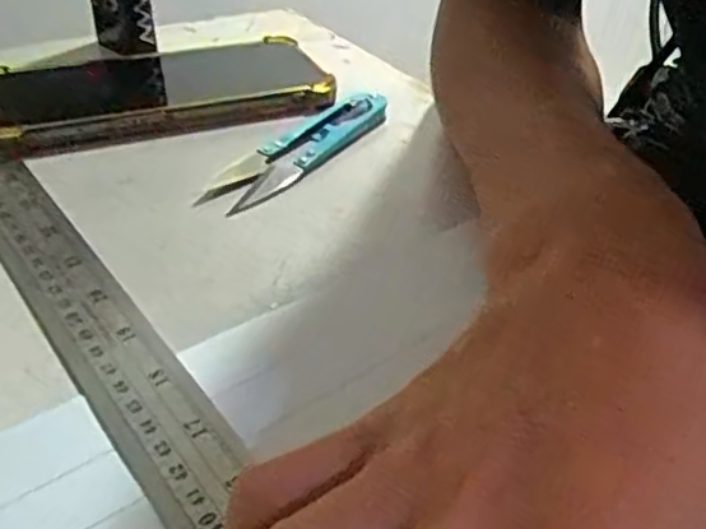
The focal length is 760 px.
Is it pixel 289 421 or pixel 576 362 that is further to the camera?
pixel 289 421

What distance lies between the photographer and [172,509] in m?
0.198

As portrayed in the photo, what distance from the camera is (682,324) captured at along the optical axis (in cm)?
15.4

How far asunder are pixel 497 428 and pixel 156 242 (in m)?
0.188

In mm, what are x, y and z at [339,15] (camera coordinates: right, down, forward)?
(-9, -184, 582)

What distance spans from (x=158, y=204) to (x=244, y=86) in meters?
0.231

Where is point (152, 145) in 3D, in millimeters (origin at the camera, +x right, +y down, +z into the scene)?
(-92, -54, 369)

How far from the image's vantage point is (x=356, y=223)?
31.3 centimetres

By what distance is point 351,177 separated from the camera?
34.7 cm

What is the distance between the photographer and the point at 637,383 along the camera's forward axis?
0.475 ft

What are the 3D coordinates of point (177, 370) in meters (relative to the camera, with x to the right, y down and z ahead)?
(-0.053, 0.033, 0.239)

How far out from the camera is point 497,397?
0.502 ft

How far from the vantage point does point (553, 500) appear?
13.2 centimetres

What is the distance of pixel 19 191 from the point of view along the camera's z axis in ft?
1.086

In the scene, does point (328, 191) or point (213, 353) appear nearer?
point (213, 353)

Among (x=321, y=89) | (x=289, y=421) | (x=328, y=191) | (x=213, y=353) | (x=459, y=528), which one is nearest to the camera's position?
(x=459, y=528)

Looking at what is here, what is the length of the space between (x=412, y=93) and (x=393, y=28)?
0.656ft

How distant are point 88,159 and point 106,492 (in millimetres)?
195

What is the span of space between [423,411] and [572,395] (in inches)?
1.27

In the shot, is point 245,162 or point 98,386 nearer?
point 98,386

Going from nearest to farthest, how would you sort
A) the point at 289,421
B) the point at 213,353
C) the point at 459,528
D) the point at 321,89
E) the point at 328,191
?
1. the point at 459,528
2. the point at 289,421
3. the point at 213,353
4. the point at 328,191
5. the point at 321,89

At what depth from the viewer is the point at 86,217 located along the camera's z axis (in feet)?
1.028

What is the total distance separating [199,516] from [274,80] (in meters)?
0.406
